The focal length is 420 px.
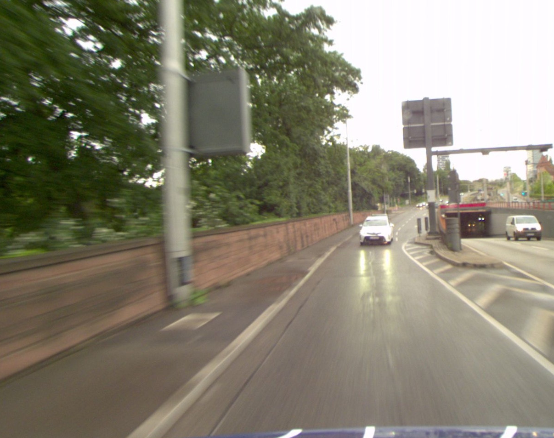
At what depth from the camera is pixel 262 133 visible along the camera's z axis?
2858cm

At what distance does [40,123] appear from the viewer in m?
14.3

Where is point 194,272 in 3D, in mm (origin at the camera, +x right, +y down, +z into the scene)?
(-1496, 1037, 8735)

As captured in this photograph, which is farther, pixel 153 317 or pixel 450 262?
pixel 450 262

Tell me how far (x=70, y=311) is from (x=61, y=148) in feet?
34.3

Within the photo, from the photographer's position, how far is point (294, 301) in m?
8.54

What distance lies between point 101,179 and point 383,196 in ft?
212

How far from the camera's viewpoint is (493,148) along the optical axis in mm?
22363

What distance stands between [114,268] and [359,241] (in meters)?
20.4

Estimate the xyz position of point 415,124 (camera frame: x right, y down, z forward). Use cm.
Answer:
(856, -580, 2454)

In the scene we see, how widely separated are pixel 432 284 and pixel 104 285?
679 centimetres

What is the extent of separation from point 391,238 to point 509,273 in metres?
13.1

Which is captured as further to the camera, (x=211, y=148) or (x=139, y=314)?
(x=211, y=148)

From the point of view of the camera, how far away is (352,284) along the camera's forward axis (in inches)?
405

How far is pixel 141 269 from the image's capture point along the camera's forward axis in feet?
23.0

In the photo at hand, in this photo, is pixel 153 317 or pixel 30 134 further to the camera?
pixel 30 134

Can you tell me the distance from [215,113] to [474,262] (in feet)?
28.7

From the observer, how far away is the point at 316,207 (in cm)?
3443

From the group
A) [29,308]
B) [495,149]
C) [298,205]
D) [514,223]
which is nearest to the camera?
[29,308]

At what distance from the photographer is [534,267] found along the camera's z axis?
1109cm

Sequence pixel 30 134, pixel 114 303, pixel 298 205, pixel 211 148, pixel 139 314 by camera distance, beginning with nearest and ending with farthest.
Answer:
pixel 114 303, pixel 139 314, pixel 211 148, pixel 30 134, pixel 298 205

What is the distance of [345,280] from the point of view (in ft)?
36.5

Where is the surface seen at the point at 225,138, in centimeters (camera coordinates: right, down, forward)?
(-80, -141, 767)
